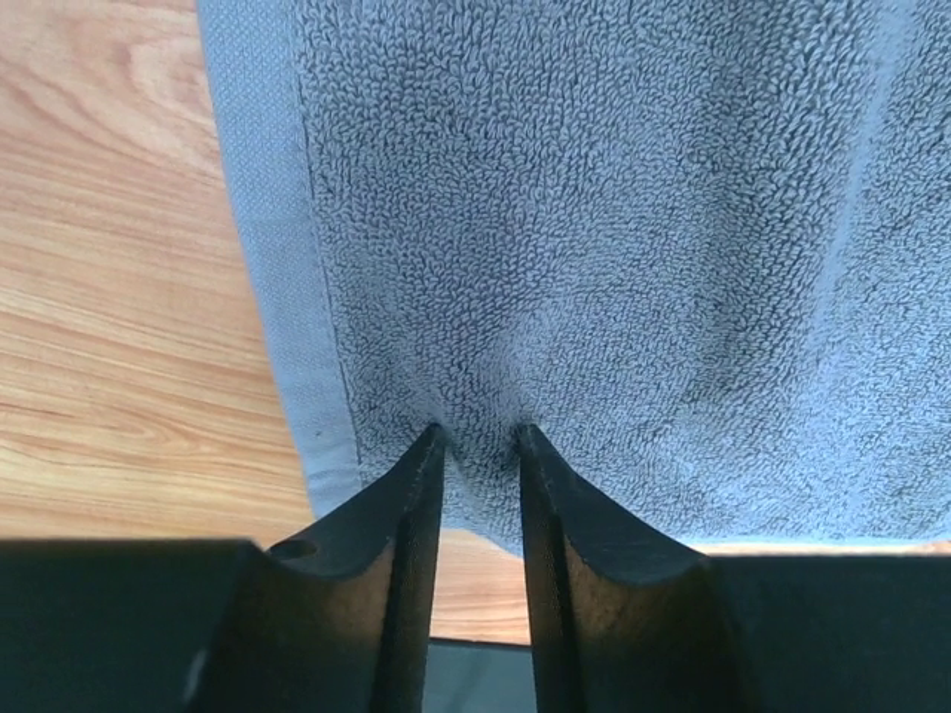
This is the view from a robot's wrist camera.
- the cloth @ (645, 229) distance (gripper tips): 0.066 m
